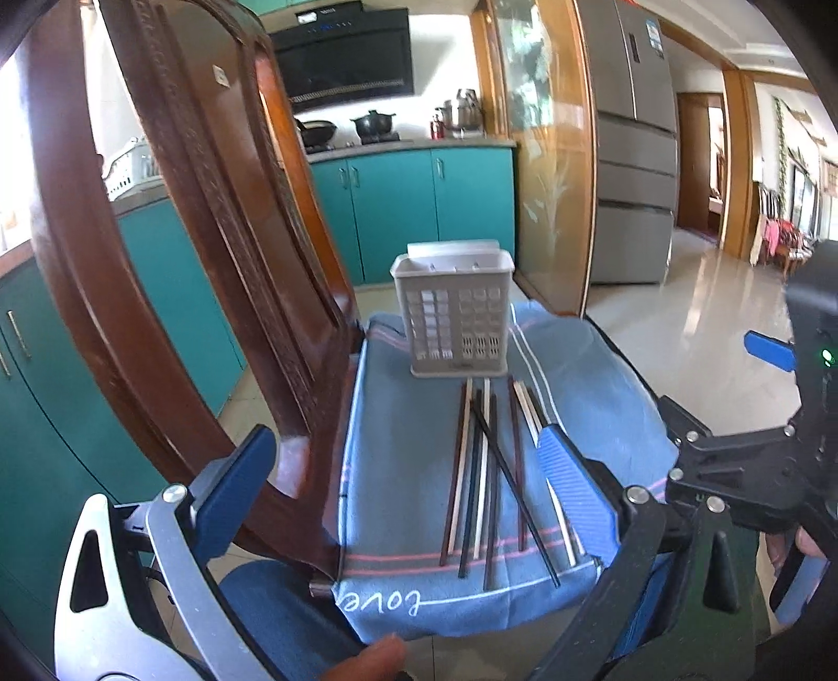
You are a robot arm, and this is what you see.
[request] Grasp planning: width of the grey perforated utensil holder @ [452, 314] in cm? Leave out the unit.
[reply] 13.3
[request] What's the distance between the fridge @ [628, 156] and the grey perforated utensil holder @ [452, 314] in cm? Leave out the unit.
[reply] 166.6
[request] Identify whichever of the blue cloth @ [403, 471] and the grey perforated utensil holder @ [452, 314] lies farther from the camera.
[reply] grey perforated utensil holder
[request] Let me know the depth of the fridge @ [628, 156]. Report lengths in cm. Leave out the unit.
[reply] 118.8
